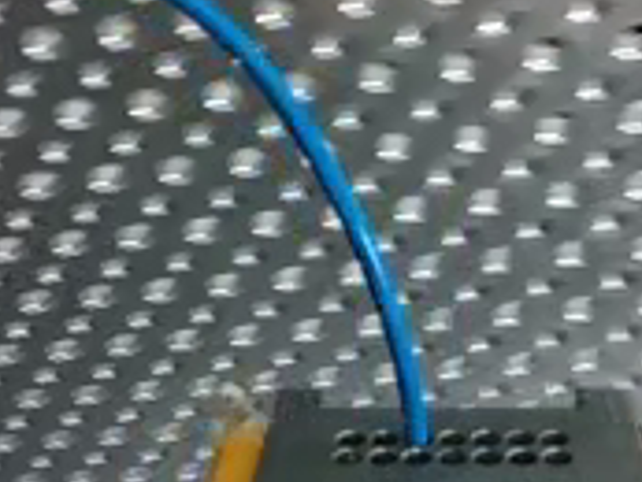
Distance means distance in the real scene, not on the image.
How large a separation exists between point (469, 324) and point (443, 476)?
20.5 centimetres

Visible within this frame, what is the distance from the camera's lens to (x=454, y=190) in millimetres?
287

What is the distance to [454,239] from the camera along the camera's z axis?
29.9cm

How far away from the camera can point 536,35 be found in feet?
0.837

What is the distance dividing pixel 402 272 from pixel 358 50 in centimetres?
6.9

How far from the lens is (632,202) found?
279mm

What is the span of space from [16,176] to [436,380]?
13.1 centimetres

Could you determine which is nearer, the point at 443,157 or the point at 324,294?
the point at 443,157

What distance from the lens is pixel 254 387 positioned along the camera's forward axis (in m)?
0.350

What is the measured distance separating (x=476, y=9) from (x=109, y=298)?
0.147 meters

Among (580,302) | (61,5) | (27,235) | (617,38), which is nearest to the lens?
(617,38)

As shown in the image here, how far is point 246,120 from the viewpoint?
286 mm

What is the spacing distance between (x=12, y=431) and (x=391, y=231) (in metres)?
0.163

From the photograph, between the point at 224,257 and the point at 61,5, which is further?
the point at 224,257

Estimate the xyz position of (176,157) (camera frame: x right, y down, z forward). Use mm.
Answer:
(-38, -22, 301)

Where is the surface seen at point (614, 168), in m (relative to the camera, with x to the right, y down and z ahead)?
(0.073, -0.018, 0.273)

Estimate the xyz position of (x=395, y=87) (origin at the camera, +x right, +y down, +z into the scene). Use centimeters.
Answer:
(1.8, -3.7, 27.2)

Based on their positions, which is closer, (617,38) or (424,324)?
(617,38)

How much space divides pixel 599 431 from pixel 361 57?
0.536ft

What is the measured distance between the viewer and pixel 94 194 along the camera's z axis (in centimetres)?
31.1

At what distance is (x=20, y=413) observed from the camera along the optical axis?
37.8 cm

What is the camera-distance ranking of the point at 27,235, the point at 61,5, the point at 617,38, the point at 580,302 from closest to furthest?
the point at 617,38 → the point at 61,5 → the point at 580,302 → the point at 27,235

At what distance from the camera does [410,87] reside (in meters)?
0.270
